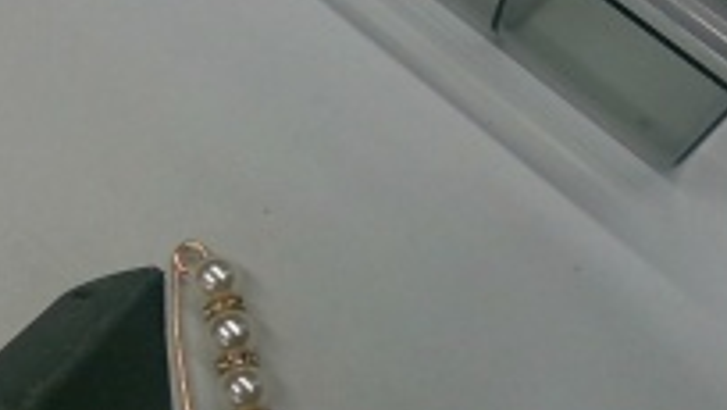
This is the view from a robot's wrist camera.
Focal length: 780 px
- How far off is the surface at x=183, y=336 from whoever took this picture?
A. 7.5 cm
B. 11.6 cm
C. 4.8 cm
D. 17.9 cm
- D
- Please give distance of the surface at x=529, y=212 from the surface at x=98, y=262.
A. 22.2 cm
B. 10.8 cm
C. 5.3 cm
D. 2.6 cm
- B
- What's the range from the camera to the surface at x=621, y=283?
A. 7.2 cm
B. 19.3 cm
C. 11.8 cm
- B
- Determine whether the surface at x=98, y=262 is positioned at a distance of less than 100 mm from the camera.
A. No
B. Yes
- A
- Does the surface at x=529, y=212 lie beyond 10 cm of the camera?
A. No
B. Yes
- B
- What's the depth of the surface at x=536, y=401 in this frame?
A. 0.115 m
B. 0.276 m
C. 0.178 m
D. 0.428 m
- C
